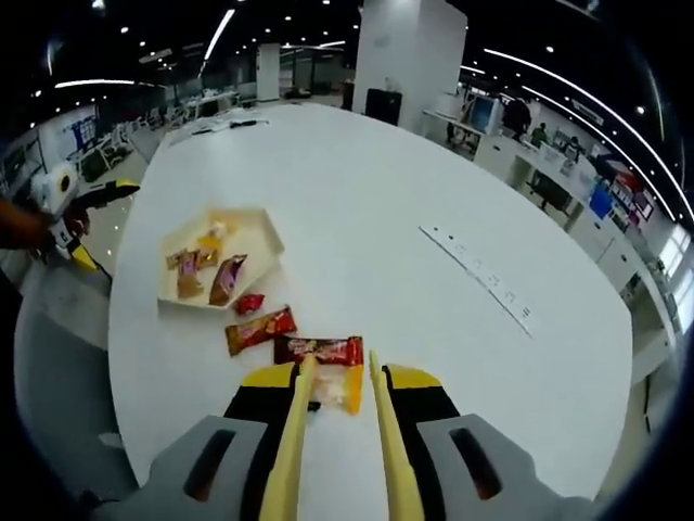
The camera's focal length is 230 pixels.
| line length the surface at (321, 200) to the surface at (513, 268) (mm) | 412 |
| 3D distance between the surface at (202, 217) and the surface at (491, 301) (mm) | 509 |
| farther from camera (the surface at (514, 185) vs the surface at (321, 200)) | surface at (514, 185) |
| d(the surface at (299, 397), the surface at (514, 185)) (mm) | 2629 |
